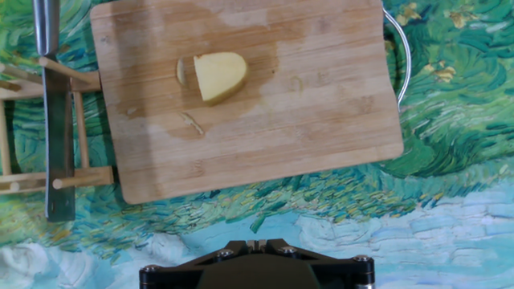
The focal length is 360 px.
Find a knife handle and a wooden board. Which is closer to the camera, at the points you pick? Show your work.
Knife handle: pixel (46, 46), depth ≈ 34.6 cm
Wooden board: pixel (307, 121), depth ≈ 42.2 cm
Comparison: 34.6 < 42.2
Answer: knife handle
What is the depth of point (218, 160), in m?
0.425
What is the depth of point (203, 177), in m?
0.425
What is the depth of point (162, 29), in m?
0.420
